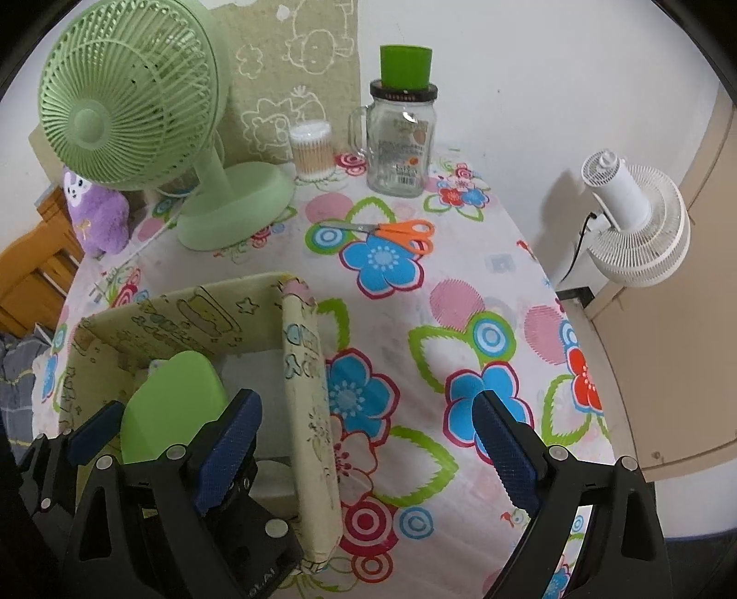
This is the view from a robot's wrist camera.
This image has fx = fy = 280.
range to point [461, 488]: 17.4 centimeters
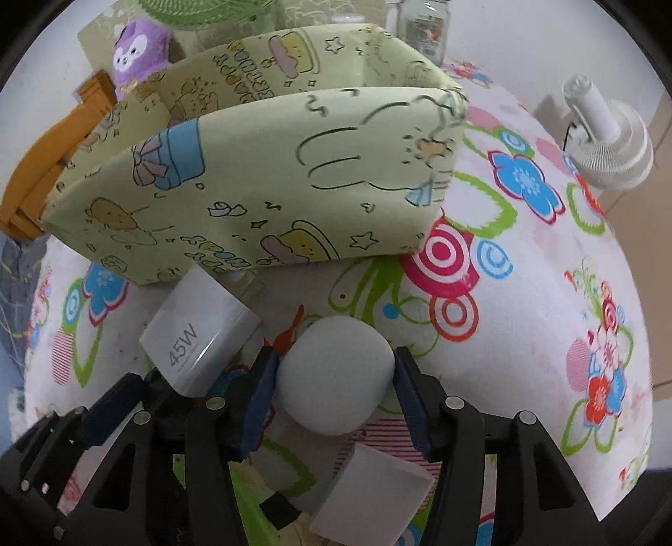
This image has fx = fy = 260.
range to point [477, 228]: 14.8 centimeters
